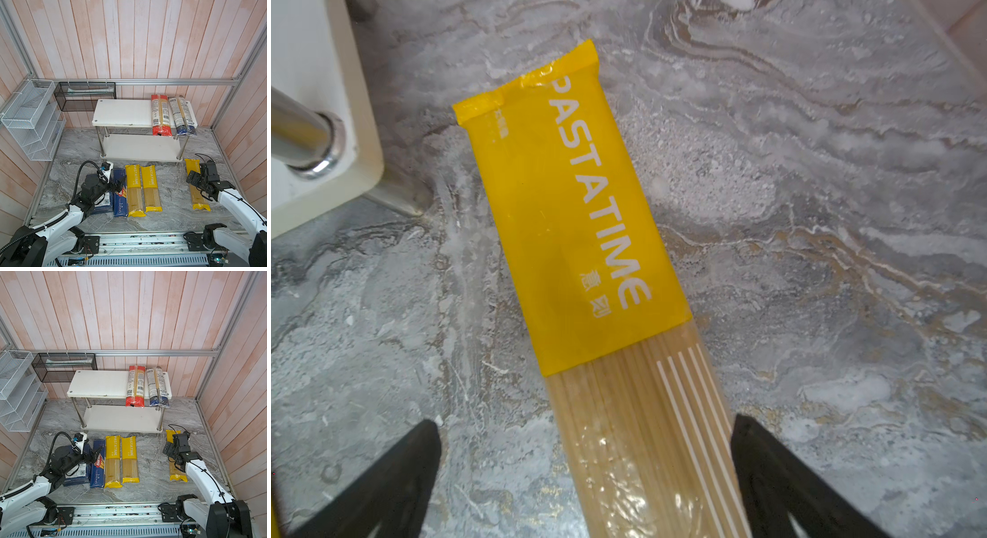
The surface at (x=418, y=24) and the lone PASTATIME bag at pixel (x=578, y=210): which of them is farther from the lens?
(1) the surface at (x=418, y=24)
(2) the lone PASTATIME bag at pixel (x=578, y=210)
1
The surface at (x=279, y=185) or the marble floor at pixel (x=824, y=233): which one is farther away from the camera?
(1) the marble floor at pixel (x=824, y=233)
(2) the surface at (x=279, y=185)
1
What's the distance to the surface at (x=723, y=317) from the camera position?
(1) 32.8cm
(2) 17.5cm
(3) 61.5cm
2
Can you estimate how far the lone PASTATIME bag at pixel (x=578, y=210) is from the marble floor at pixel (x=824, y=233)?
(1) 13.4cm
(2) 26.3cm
1
